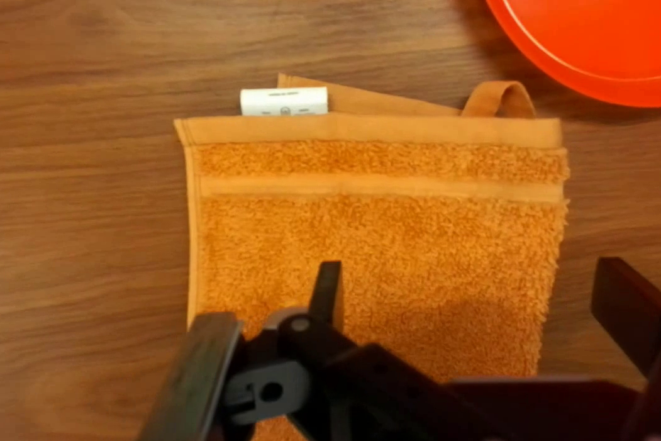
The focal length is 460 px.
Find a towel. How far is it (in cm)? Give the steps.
Pixel: (414, 192)
Endpoints: (190, 235), (563, 229)
Span in pixels = sqrt((563 - 190)^2 + (235 - 229)^2) = 373 px
Physical span: about 19.4 cm
Distance from the camera = focal length * physical span / span in pixels = 460 * 19.4 / 373 = 23.9 cm
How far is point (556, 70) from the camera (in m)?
0.23
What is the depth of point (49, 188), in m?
0.24
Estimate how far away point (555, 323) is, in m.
0.27
